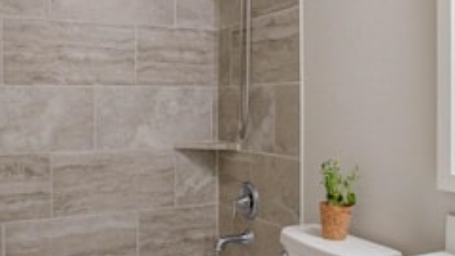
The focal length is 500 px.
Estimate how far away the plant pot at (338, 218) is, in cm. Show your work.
Opposite edges: (335, 202), (335, 241)
Actual span ≈ 12.4 cm
Apparent span = 241 - 202 = 39 px
Depth = focal length × actual span / apparent span = 500 × 12.4 / 39 = 159.0 cm
